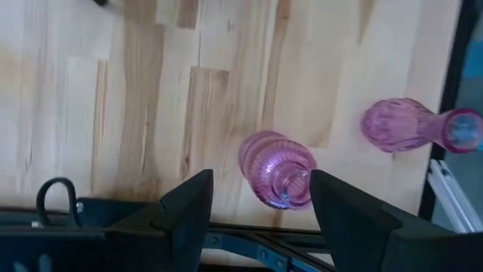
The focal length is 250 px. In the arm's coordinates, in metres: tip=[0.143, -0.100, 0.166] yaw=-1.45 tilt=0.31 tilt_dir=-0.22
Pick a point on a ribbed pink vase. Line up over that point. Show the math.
Ribbed pink vase: pixel (277, 162)
Where the gripper would land: (236, 145)
Gap right in the image ≈ 0.026 m
Gap up in the image ≈ -0.005 m
Image right, in the arm's axes = (cos(yaw), sin(yaw)) = (cos(-1.45), sin(-1.45)) = (0.121, -0.993)
Image up, in the arm's axes = (-sin(yaw), cos(yaw)) = (0.993, 0.121)
Move = gap right × image right + gap up × image up = 0.026 × (0.121, -0.993) + (-0.005) × (0.993, 0.121) = (-0.002, -0.026) m
Target = tip + move = (0.143, -0.100) + (-0.002, -0.026) = (0.141, -0.126) m
Distance to move = √((-0.002)² + (-0.026)²) = 0.026 m
Lined up before moving (within 0.02 m)? 0.026 ≥ 0.02, so no
